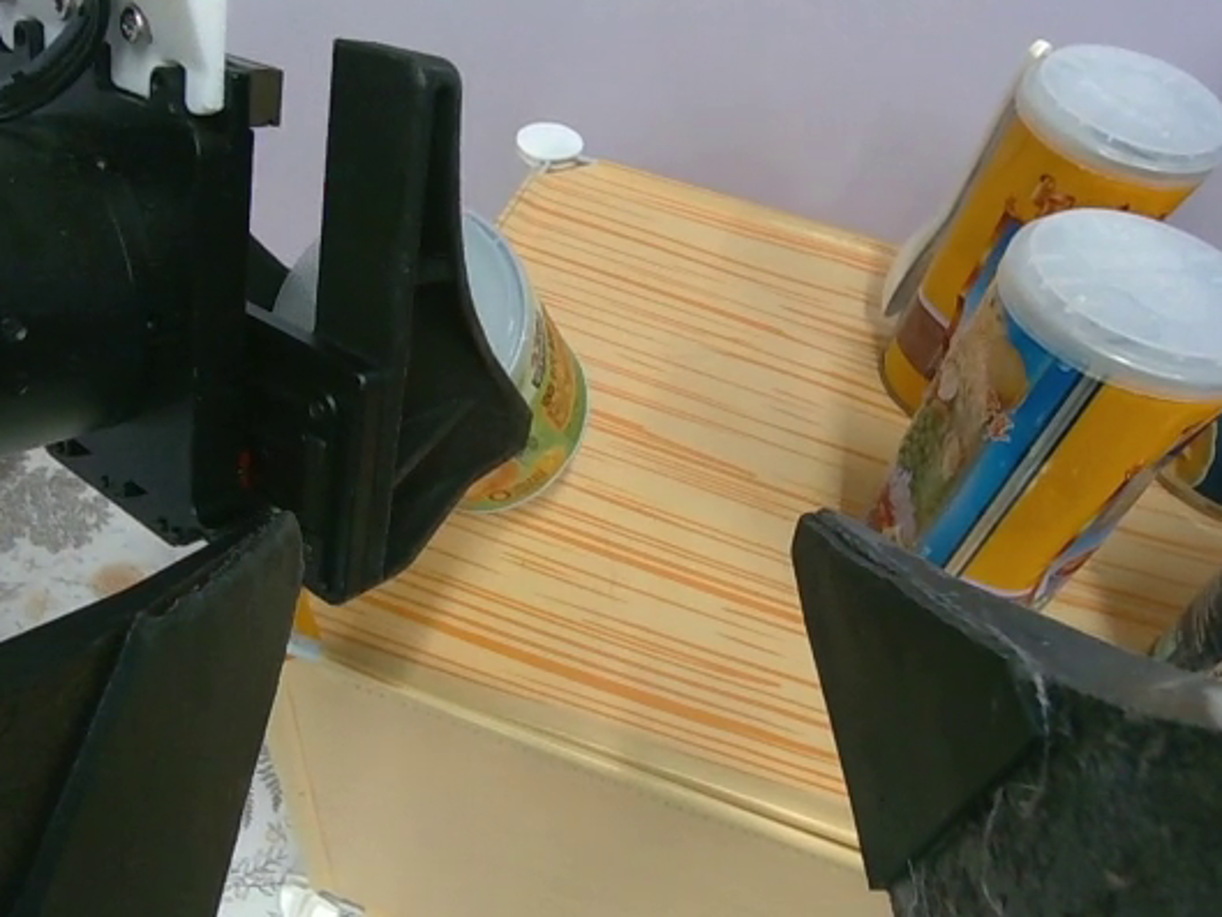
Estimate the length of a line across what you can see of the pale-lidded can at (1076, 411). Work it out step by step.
Actual size ≈ 6.1 cm
Edge pixels: (964, 327), (1156, 471)
Size in pixels = sqrt((1156 - 964)^2 + (471 - 327)^2) = 240 px
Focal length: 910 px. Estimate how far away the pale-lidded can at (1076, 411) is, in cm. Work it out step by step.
Distance = focal length * actual size / size in pixels = 910 * 6.1 / 240 = 23.1 cm
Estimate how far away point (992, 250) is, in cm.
32.5
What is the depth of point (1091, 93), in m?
0.29
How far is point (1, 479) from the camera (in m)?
0.66
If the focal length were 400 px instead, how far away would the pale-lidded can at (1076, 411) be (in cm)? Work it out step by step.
Distance = focal length * actual size / size in pixels = 400 * 6.1 / 240 = 10.2 cm
